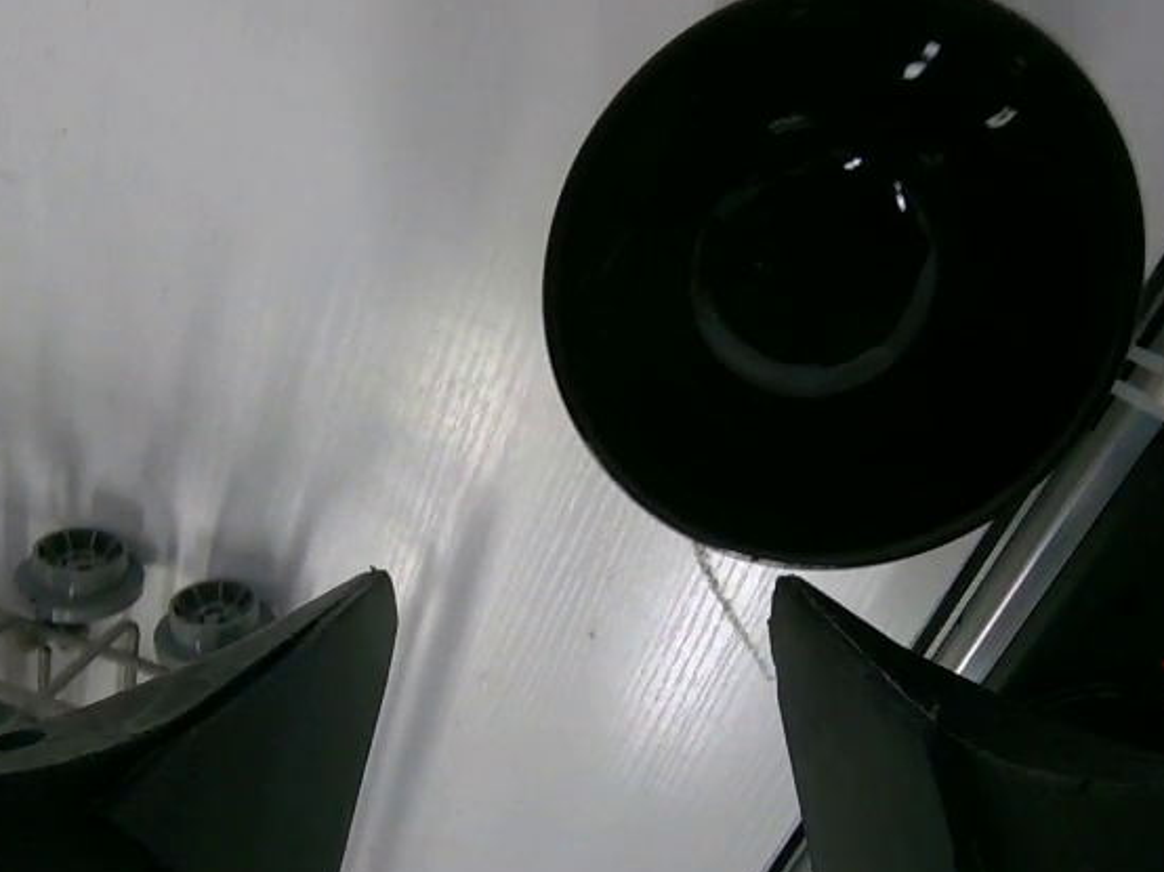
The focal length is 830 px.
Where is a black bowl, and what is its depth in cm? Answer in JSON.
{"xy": [845, 267], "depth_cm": 19.7}
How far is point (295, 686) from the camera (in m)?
0.105
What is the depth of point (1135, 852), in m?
0.048
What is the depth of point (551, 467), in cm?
24.3
